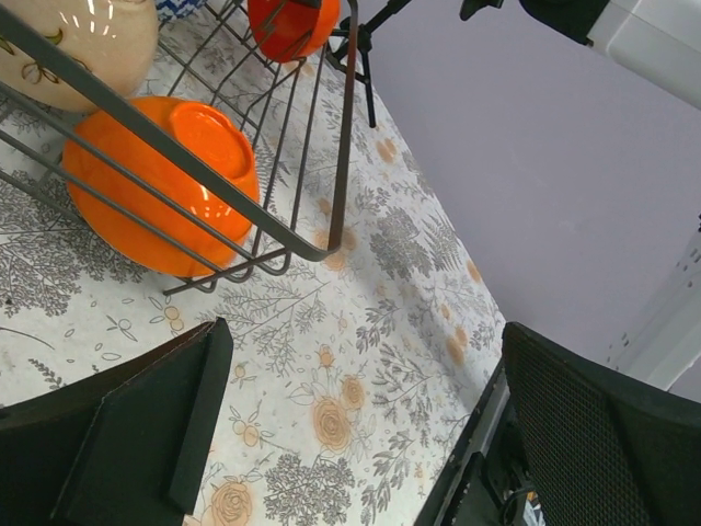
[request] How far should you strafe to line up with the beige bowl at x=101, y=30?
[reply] About 14cm left, I think.
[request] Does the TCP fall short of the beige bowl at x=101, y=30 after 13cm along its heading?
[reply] Yes
